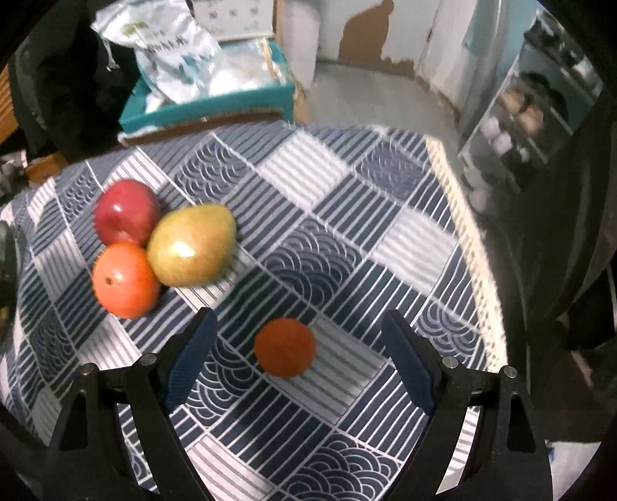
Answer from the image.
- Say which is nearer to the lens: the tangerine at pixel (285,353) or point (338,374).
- The tangerine at pixel (285,353) sits closer.
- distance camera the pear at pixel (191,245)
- Around 158 mm.
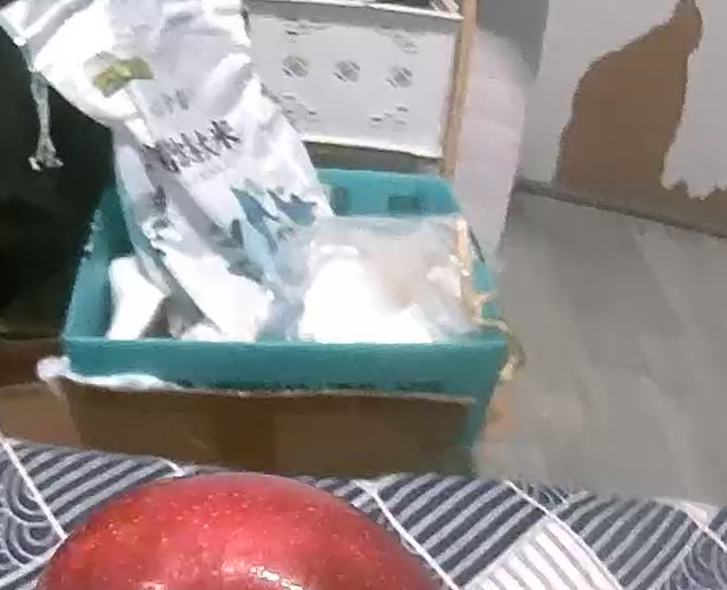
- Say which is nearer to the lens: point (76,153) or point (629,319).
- Point (76,153) sits closer.
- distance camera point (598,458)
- Around 974 mm.
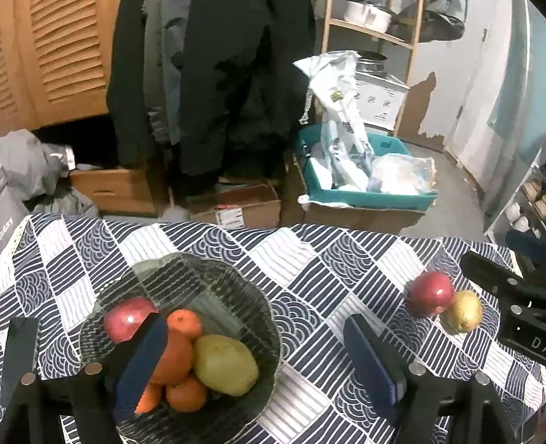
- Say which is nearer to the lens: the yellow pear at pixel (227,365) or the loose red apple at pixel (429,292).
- The yellow pear sits closer.
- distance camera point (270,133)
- Around 606 mm.
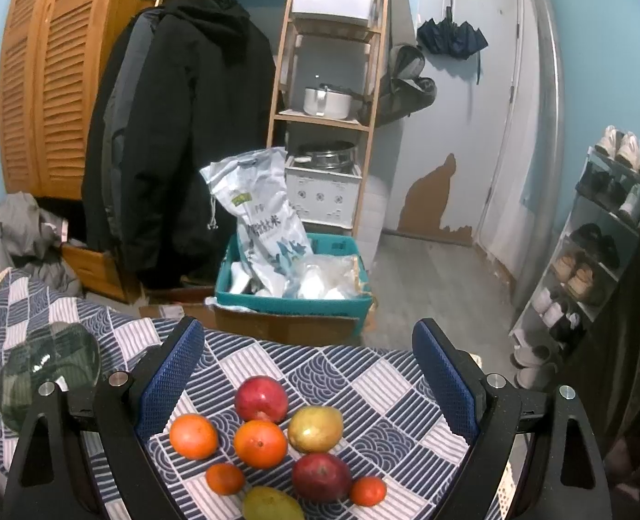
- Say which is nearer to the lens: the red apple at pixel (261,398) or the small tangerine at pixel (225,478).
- The small tangerine sits closer.
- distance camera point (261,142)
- Around 759 mm.
